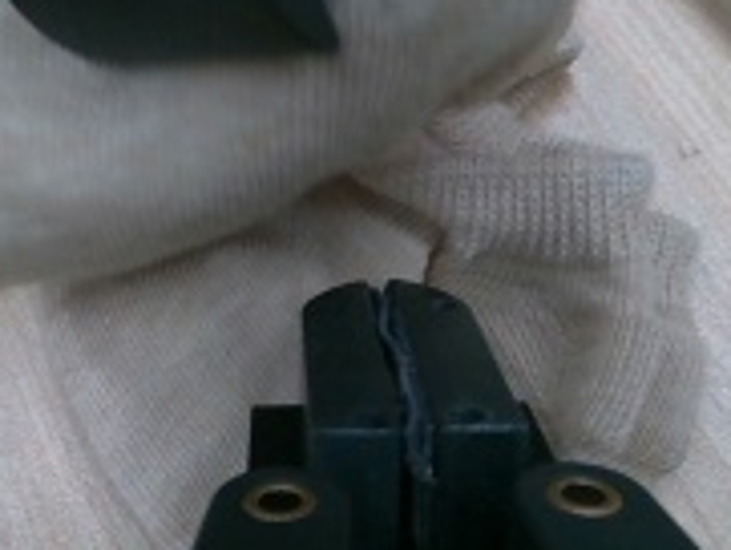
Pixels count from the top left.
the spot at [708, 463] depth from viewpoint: 0.11 m.
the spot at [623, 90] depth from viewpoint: 0.13 m.
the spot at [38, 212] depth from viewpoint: 0.09 m.
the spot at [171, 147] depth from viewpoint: 0.08 m.
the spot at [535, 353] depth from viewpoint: 0.10 m.
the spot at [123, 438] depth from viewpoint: 0.11 m.
